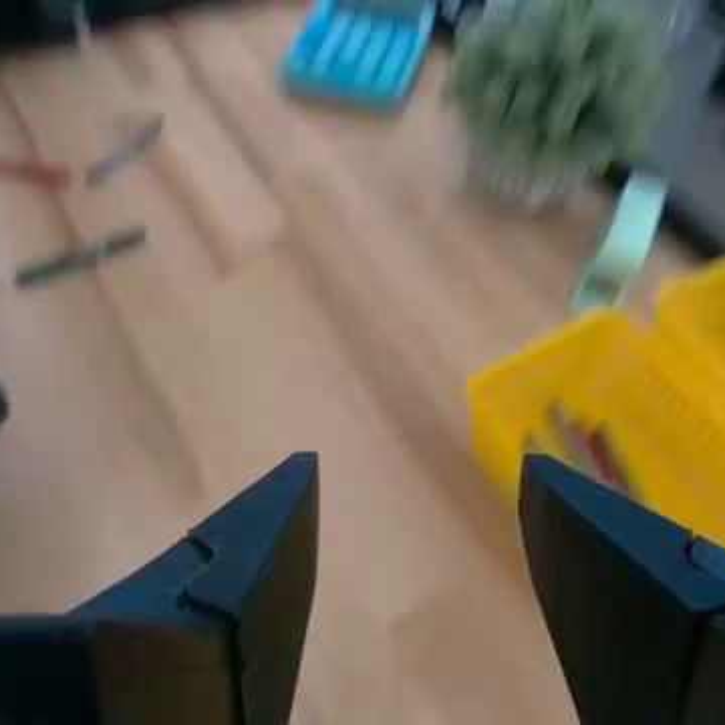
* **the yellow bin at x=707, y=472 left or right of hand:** Right
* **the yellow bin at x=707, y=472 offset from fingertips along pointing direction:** 8.2 in
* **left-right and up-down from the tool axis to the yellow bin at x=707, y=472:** Right by 6.7 in, down by 4.7 in
